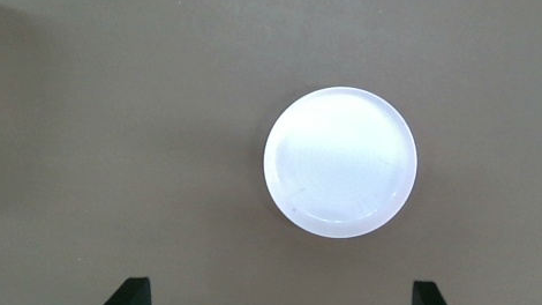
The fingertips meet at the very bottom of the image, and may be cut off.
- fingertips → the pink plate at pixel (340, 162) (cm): 38.5
